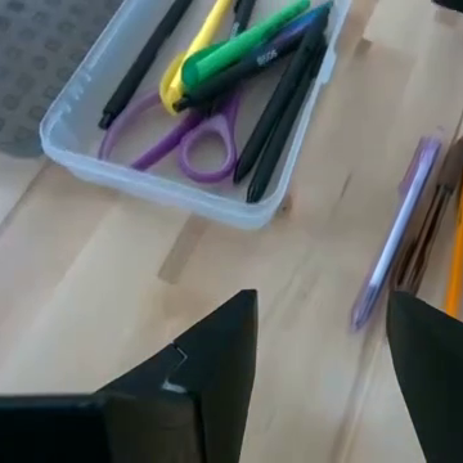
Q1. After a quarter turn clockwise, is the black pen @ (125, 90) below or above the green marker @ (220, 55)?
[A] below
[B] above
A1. [B] above

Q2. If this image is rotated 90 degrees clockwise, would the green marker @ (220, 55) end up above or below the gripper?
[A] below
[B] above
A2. [B] above

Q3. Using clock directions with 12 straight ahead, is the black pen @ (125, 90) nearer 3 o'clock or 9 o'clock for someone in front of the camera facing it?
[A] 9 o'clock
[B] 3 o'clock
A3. [B] 3 o'clock

